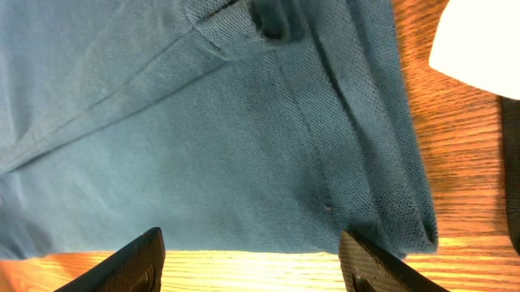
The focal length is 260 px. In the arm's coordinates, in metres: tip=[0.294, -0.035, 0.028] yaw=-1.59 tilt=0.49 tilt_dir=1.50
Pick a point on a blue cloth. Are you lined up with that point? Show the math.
Blue cloth: at (206, 121)
Going straight down, the gripper lands at: (291, 195)
Gap right in the picture ≈ -0.050 m
Gap up in the picture ≈ 0.027 m
Picture right, in the arm's axes = (cos(yaw), sin(yaw)) = (cos(-1.59), sin(-1.59)) = (-0.019, -1.000)
Picture up, in the arm's axes = (-sin(yaw), cos(yaw)) = (1.000, -0.019)
Move = gap right × picture right + gap up × picture up = -0.050 × (-0.019, -1.000) + 0.027 × (1.000, -0.019) = (0.028, 0.049) m
Target = tip + move = (0.294, -0.035) + (0.028, 0.049) = (0.322, 0.014) m
Length of the move = √(0.028² + 0.049²) = 0.056 m
Lined up (within 0.02 m)? 0.056 ≥ 0.02, so no
